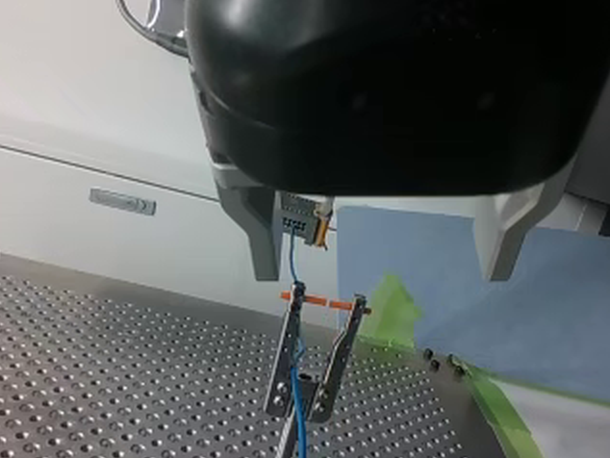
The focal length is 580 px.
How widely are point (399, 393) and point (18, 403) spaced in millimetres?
329

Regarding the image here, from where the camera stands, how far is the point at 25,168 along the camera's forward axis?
1.094 metres

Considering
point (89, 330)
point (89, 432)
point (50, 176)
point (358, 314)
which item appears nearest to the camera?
point (358, 314)

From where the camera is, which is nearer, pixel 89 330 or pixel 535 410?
pixel 89 330

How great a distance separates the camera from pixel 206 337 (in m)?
0.578

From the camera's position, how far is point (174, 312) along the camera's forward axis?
619mm

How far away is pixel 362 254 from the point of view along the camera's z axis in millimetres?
991

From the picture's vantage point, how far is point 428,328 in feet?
2.765

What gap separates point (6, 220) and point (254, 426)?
0.863m

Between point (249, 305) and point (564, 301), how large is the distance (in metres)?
0.585

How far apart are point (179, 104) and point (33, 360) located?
93.1 cm

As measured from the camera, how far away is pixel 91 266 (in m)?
1.143

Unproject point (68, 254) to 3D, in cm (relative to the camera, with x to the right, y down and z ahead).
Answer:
(-44.8, 5.0, 113.7)

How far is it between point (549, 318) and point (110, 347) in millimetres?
674

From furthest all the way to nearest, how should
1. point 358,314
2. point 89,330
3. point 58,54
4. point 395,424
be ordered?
point 58,54
point 89,330
point 395,424
point 358,314

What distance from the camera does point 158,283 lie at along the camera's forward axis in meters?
1.157

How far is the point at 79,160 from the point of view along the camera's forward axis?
43.41 inches

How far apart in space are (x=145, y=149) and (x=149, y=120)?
64mm

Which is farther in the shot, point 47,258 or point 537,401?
point 47,258

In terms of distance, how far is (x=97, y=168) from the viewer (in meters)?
1.101

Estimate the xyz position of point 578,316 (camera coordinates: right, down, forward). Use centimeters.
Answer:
(43.6, 14.0, 91.2)

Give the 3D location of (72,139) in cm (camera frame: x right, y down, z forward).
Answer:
(-49.1, -18.8, 127.5)

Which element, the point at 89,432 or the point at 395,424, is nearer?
the point at 89,432
